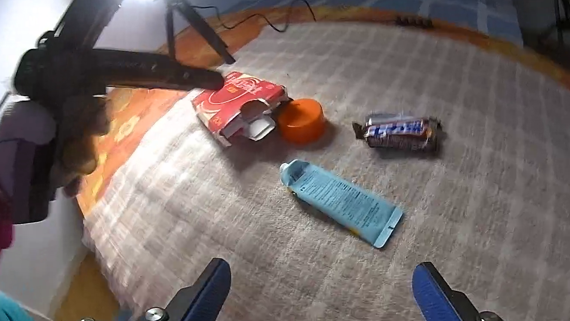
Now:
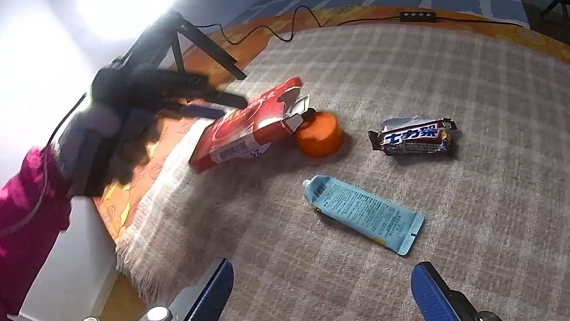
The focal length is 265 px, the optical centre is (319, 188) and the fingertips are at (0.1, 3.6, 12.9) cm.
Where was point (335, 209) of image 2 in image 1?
[312, 194]
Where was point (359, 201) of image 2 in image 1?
[337, 188]
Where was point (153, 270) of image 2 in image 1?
[118, 246]
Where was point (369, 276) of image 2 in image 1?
[342, 266]
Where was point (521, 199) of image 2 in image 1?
[503, 203]
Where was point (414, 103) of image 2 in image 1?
[401, 101]
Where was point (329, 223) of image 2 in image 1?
[304, 208]
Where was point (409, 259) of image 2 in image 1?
[385, 253]
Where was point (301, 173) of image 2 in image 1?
[280, 157]
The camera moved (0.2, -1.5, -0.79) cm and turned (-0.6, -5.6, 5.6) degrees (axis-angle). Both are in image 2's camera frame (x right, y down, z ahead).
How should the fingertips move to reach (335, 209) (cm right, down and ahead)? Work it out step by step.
In image 1: (312, 194)
Lens distortion: small
Corrected for the turn = (312, 194) rotated by (0.6, 5.6, -5.6) degrees = (338, 191)
Parallax in y = 191 − 209 = -18 px
Pixels from centre = 191 − 188 = 3 px
Depth = (focal length × move down − pixels from centre × move ahead) ÷ parallax = (265 × (-1.5) − 3 × (-0.79)) ÷ (-18) = (-397.5 − (-2.37)) ÷ (-18) = -395.13 ÷ (-18) = 22.0 cm
Right of the camera = (x − centre x) × depth ÷ focal length = (335 − 319) × 22.0 ÷ 265 = 1.3 cm
Down from the camera = (y − centre y) × depth ÷ focal length = (209 − 188) × 22.0 ÷ 265 = 1.7 cm
Offset = (right, down, depth) − fingertips = (1.3, 1.7, 22.0) − (0.1, 3.6, 12.9) = (1.2, -1.9, 9.1) cm
Between the fingers? no
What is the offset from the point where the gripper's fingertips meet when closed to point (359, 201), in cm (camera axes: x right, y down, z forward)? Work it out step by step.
In image 1: (337, 188)
Lens distortion: small
Corrected for the turn = (337, 188) rotated by (0.6, 5.6, -5.6) degrees = (363, 182)
Parallax in y = 182 − 201 = -19 px
Pixels from centre = 182 − 188 = -6 px
Depth = (focal length × move down − pixels from centre × move ahead) ÷ parallax = (265 × (-1.5) − (-6) × (-0.79)) ÷ (-19) = (-397.5 − 4.74) ÷ (-19) = -402.24 ÷ (-19) = 21.2 cm
Right of the camera = (x − centre x) × depth ÷ focal length = (359 − 319) × 21.2 ÷ 265 = 3.2 cm
Down from the camera = (y − centre y) × depth ÷ focal length = (201 − 188) × 21.2 ÷ 265 = 1.0 cm
Offset = (right, down, depth) − fingertips = (3.2, 1.0, 21.2) − (0.1, 3.6, 12.9) = (3.1, -2.6, 8.3) cm
Between the fingers? no
